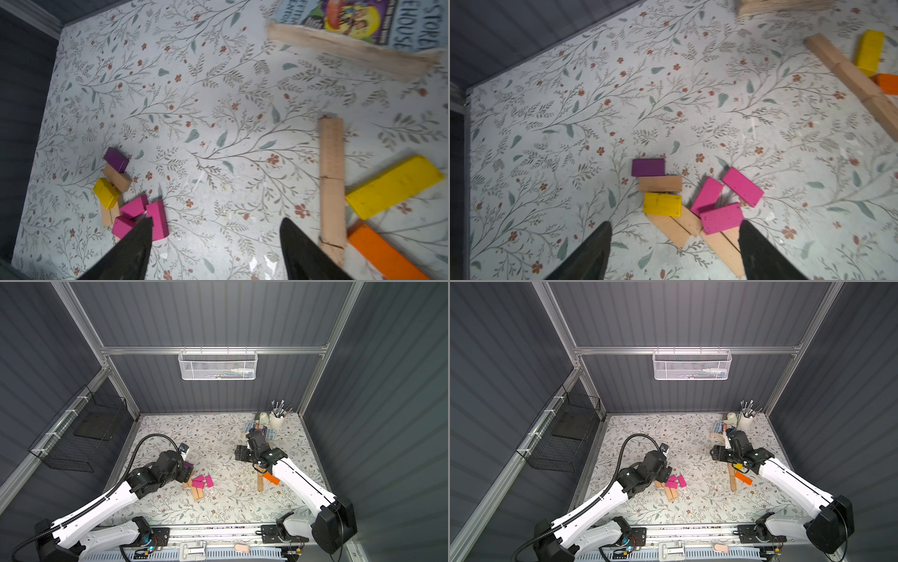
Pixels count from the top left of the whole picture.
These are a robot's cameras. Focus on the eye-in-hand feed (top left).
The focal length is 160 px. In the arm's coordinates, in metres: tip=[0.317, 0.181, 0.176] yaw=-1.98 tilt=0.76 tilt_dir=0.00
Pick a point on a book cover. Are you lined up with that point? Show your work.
Book cover: at (363, 21)
Going straight down, the gripper lands at: (254, 195)
Gap right in the picture ~ 0.154 m
Gap up in the picture ~ 0.212 m
Picture right, in the arm's axes = (cos(yaw), sin(yaw)) = (cos(-1.98), sin(-1.98)) = (-0.398, -0.917)
Picture up, in the arm's axes = (-sin(yaw), cos(yaw)) = (0.917, -0.398)
Move = gap right * picture right + gap up * picture up = 0.154 * (-0.398, -0.917) + 0.212 * (0.917, -0.398) = (0.133, -0.226) m
New position = tip + move = (0.317, 0.181) + (0.133, -0.226) = (0.450, -0.045) m
Length of the move = sqrt(0.133**2 + (-0.226)**2) = 0.262 m
Lined up (within 0.02 m)? 0.262 >= 0.02, so no
